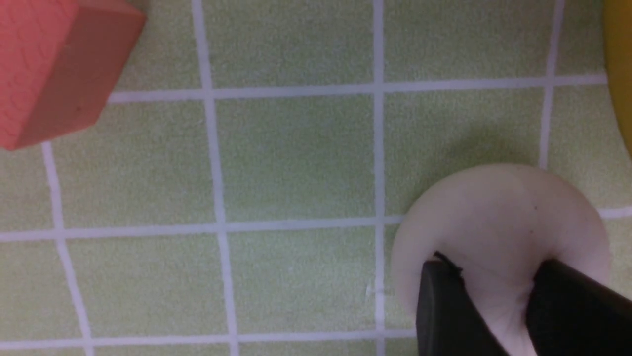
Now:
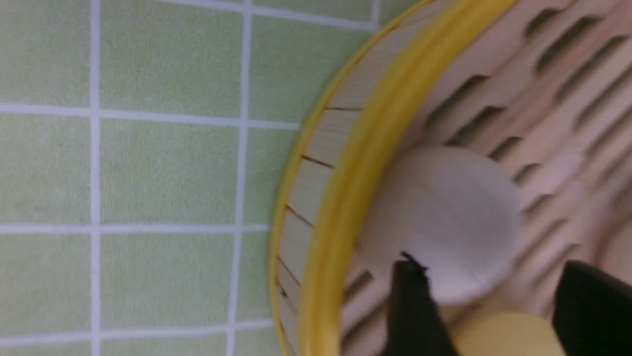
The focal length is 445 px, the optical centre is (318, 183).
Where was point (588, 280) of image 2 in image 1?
on the gripper
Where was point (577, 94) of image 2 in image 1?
out of view
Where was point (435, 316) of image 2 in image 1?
on the gripper
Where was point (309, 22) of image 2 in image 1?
out of view
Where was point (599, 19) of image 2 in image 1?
out of view
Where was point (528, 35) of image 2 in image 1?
out of view
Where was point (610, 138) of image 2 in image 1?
out of view
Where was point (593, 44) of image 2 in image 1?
out of view
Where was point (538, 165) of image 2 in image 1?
out of view
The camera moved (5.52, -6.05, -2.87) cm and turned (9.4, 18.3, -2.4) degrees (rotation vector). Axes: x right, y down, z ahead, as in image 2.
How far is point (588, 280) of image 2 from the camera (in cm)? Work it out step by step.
Match in image 1: it moves with the camera, so can't triangulate
Estimated depth ~ 10.0 cm
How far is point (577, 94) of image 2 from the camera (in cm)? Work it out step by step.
Match in image 1: out of view, so can't triangulate
Estimated depth ~ 17.6 cm
